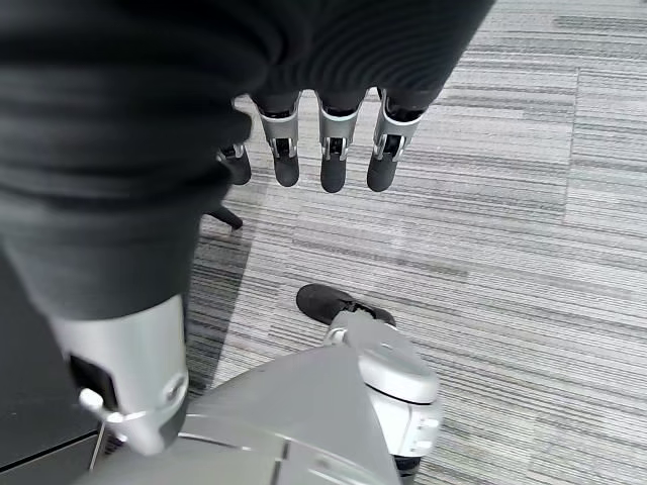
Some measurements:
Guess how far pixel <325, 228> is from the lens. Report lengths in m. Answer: ~0.654m.
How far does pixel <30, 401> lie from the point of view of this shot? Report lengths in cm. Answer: ~31.5cm.
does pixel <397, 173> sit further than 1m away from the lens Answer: No.
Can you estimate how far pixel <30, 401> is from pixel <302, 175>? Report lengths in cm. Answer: ~55.6cm.
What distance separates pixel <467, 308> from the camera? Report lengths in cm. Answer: ~56.5cm.
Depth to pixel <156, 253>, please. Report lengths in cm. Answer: ~6.3cm.
